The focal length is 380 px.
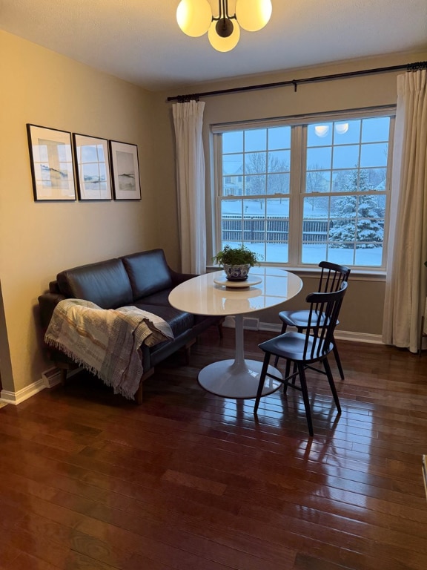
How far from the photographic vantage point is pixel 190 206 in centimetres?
420

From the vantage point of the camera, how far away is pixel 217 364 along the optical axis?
3.26 meters

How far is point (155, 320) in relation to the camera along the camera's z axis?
289 cm

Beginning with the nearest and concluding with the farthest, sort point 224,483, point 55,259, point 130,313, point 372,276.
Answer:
point 224,483
point 130,313
point 55,259
point 372,276

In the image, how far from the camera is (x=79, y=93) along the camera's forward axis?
130 inches

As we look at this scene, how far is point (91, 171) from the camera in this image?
3.45 metres

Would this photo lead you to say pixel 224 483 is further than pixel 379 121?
No

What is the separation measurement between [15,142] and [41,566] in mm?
2577

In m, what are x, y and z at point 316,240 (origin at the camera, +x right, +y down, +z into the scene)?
(1.09, -0.47, 4.04)

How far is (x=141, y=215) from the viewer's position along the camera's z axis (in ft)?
13.9

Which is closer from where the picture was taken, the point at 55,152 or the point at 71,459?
the point at 71,459

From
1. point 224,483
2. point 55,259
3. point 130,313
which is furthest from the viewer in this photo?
point 55,259

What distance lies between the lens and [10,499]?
192 centimetres

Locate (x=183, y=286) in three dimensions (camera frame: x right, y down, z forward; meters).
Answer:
(-0.24, 0.01, 3.02)

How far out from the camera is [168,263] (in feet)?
15.2

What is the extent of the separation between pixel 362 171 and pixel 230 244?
1.58 meters

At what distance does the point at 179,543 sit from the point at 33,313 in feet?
6.65

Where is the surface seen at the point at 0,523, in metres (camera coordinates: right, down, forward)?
(-0.99, 1.11, 1.79)

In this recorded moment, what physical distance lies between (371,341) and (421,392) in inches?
40.6

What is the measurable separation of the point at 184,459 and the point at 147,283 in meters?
1.94

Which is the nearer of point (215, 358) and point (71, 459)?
point (71, 459)

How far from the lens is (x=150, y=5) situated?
7.82 ft

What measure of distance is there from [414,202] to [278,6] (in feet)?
6.39
